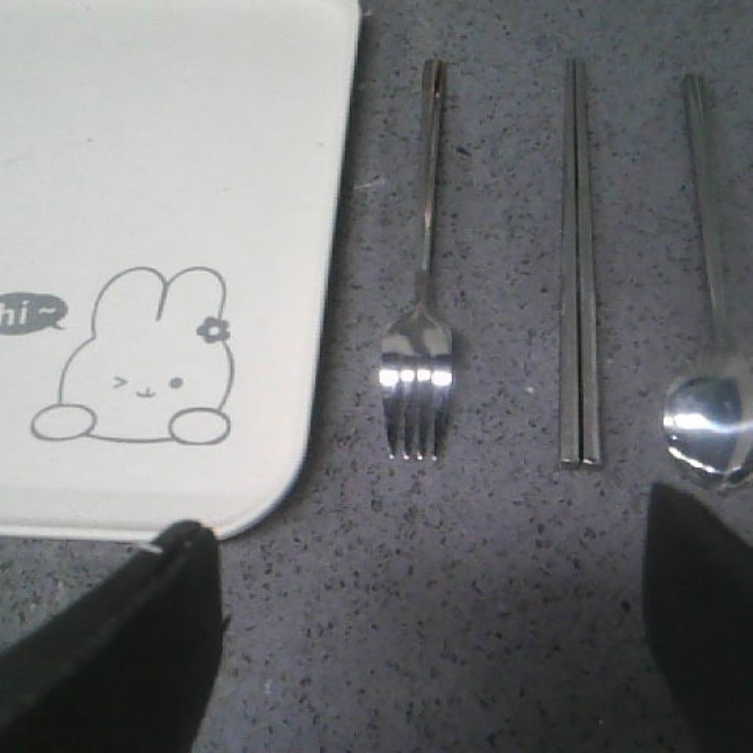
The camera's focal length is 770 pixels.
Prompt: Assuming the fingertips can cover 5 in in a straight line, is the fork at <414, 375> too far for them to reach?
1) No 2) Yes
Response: 2

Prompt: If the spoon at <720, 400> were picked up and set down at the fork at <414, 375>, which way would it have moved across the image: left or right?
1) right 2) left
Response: 2

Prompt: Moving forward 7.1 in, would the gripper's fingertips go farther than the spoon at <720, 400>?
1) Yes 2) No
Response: 1

